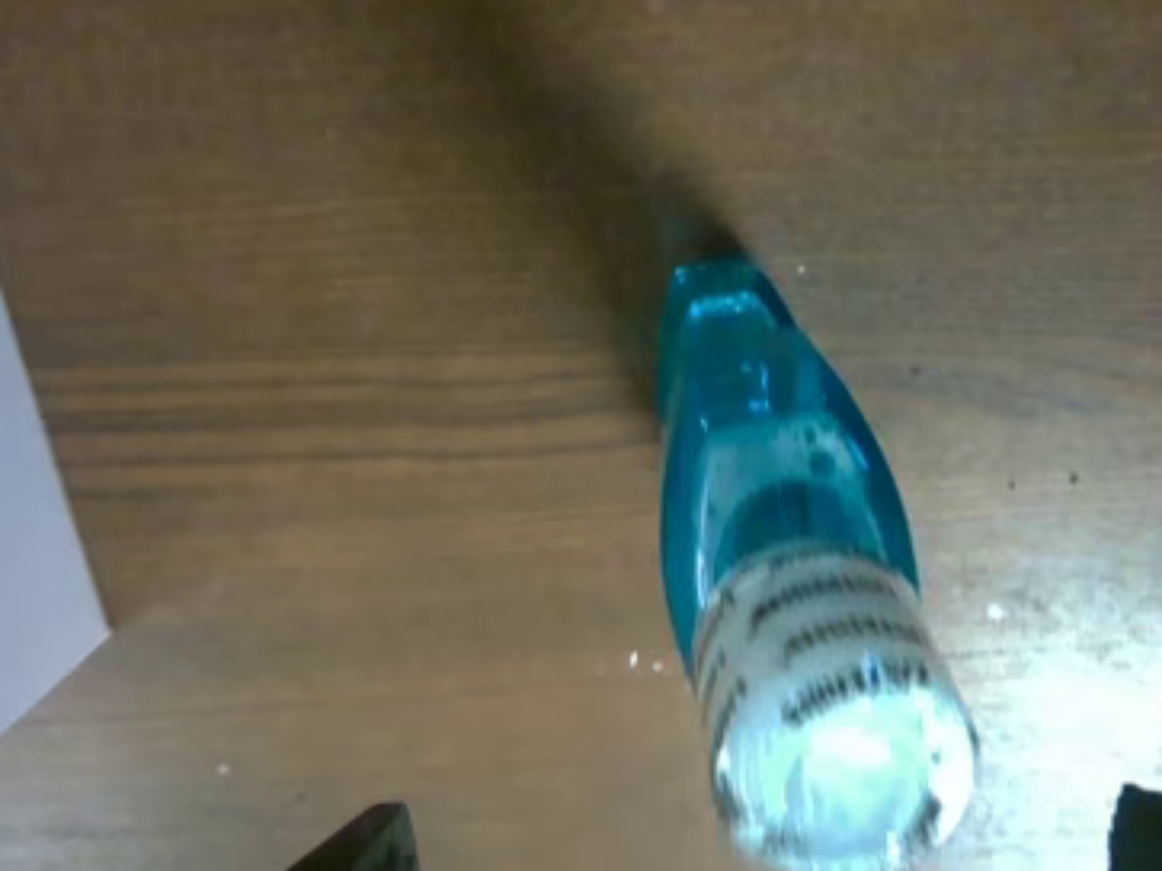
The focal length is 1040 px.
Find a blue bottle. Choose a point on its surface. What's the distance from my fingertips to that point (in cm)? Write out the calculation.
Where the fingertips would meet: pixel (723, 861), depth: about 9.5 cm
Blue bottle: pixel (817, 674), depth: about 11.4 cm
Ahead = object depth - fingertip depth = 11.4 - 9.5 = 1.9 cm
Right of the fingertips: about 1.0 cm
Down from the fingertips: about -1.4 cm
Straight-line distance = sqrt(ahead^2 + right^2 + down^2) = sqrt(1.9^2 + 1.0^2 + (-1.4)^2) = 2.6 cm
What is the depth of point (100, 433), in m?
0.277
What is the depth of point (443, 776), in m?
0.316
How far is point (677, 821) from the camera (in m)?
0.325
